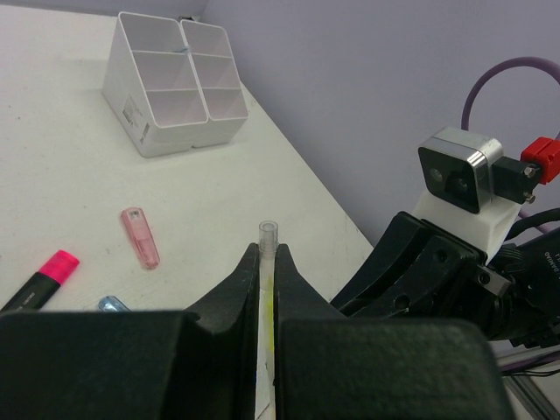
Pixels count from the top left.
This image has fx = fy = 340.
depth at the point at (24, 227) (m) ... 0.370
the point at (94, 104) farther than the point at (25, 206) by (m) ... 0.131
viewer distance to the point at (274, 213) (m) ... 0.612
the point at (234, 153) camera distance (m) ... 0.639
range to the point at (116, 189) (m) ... 0.460
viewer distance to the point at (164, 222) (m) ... 0.475
